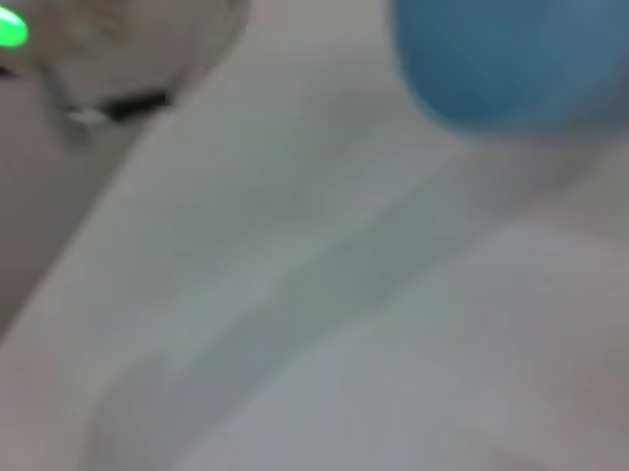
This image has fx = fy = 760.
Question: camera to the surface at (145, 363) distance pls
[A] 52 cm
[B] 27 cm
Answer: [A]

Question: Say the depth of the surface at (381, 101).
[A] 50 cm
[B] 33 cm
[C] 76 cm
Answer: [A]

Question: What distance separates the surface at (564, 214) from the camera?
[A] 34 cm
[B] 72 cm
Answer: [A]

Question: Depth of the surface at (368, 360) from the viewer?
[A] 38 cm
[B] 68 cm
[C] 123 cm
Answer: [A]

